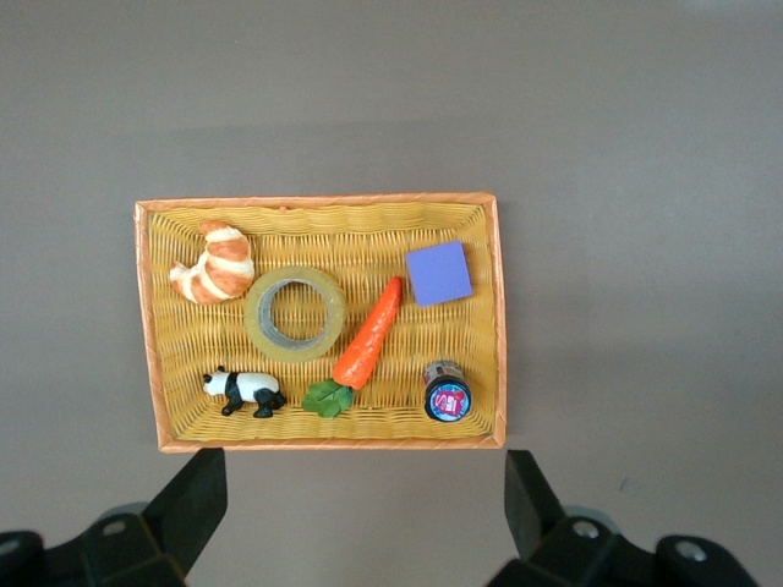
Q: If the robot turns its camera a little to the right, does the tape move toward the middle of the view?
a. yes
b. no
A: b
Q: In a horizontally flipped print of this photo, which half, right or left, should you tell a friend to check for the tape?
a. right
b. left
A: a
